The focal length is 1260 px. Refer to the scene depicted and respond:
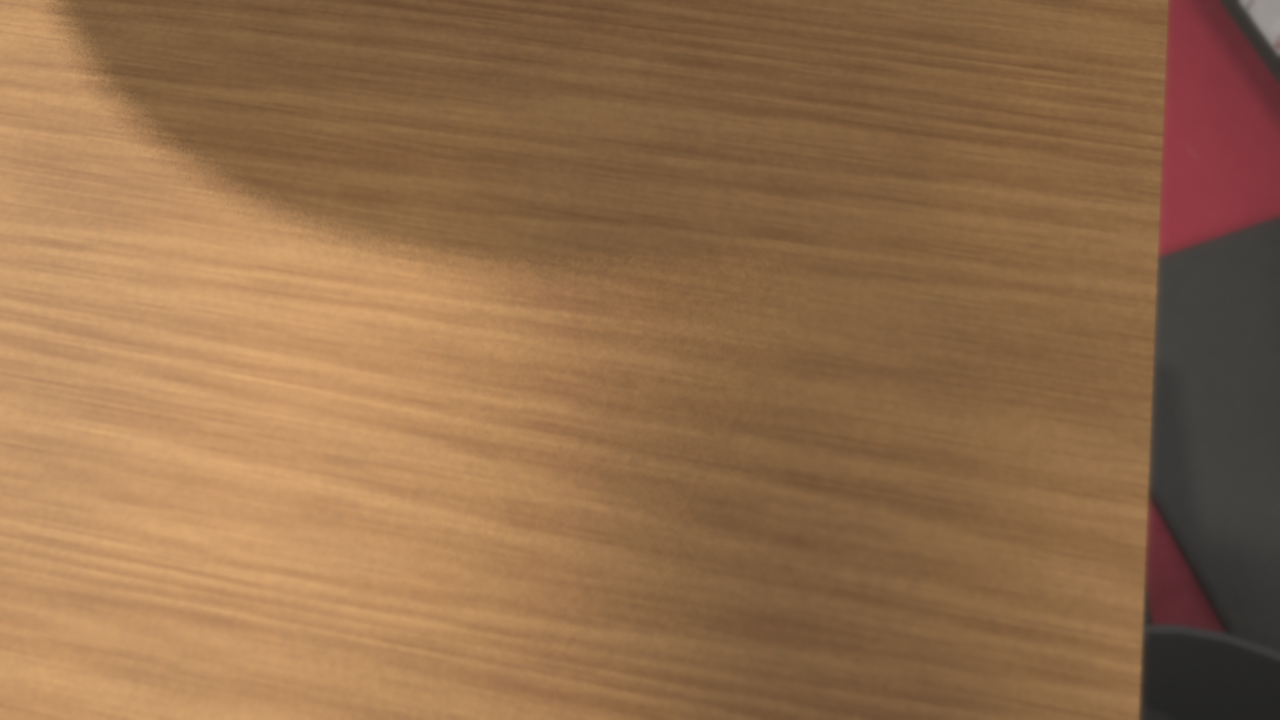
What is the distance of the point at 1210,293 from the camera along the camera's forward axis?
0.653m

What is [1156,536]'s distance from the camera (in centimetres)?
60.9

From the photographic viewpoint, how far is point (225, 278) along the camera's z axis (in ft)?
0.457

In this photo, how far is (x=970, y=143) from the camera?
0.465 ft

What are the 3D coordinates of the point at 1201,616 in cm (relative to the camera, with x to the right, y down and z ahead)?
(26.5, 12.1, 59.2)

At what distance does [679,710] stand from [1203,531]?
1.815 ft

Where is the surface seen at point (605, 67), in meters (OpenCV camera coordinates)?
(-0.004, -0.035, 0.149)

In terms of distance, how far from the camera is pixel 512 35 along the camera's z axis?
5.98 inches

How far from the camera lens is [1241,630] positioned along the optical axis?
57.8cm

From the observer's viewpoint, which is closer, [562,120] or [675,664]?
[675,664]

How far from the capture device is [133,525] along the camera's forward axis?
5.01 inches

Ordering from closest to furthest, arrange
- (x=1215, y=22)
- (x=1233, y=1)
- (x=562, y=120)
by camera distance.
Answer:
(x=562, y=120) < (x=1233, y=1) < (x=1215, y=22)

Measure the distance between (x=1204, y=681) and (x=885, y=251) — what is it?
1.497 feet

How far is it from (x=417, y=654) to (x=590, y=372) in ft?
0.110

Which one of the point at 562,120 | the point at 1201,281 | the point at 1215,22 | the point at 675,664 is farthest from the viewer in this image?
the point at 1215,22

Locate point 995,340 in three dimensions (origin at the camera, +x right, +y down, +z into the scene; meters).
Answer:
(0.037, -0.002, 0.131)

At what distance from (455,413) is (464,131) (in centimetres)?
3.6

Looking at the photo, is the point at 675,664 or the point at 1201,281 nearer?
the point at 675,664

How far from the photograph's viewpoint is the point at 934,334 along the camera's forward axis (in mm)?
132

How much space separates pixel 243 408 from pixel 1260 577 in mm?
573

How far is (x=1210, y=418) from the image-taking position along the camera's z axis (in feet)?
2.046

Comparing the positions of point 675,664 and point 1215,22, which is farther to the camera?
point 1215,22

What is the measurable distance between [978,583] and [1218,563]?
21.07 inches
